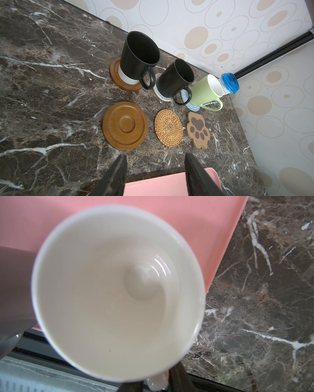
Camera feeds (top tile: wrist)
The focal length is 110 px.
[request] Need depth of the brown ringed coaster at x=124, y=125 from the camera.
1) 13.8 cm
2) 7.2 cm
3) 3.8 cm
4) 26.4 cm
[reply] 4
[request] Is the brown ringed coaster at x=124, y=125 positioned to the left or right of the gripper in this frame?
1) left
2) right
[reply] 1
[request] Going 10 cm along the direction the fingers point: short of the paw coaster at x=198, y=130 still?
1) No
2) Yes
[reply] 2
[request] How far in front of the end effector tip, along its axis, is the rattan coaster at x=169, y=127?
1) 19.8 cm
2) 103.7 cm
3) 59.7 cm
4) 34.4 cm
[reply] 1
